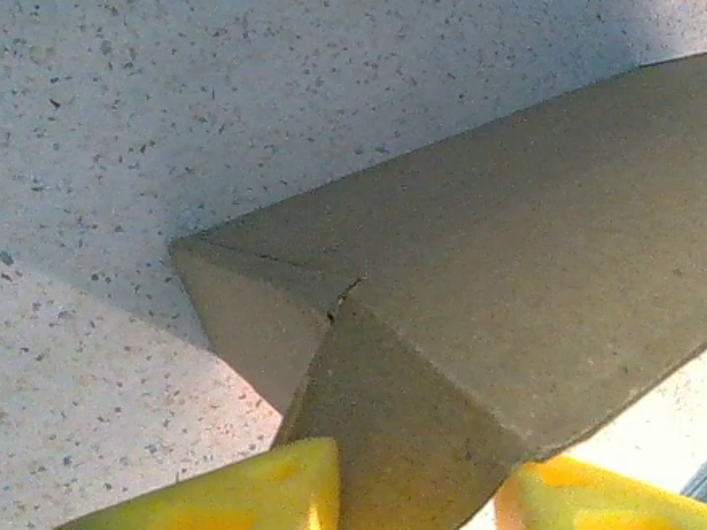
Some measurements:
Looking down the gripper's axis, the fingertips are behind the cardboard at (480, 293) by 35 mm.
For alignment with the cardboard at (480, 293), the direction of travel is right.
